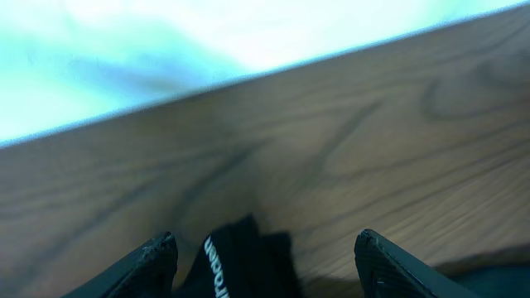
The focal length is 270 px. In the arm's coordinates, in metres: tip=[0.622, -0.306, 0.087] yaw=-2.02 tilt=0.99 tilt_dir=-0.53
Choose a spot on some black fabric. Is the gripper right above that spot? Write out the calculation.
Black fabric: at (242, 268)
Where the gripper would land: (247, 270)
Error right in the picture ≈ -0.003 m
Error up in the picture ≈ 0.002 m
Picture right, in the arm's axes = (cos(yaw), sin(yaw)) = (cos(-2.02), sin(-2.02)) = (-0.434, -0.901)
Picture up, in the arm's axes = (-sin(yaw), cos(yaw)) = (0.901, -0.434)
Move = error right × picture right + error up × picture up = -0.003 × (-0.434, -0.901) + 0.002 × (0.901, -0.434) = (0.003, 0.002) m
Target = tip + move = (0.622, -0.306) + (0.003, 0.002) = (0.625, -0.304) m
Distance to move = √(0.003² + 0.002²) = 0.004 m
Lined up (within 0.02 m)? 0.004 < 0.02, so yes
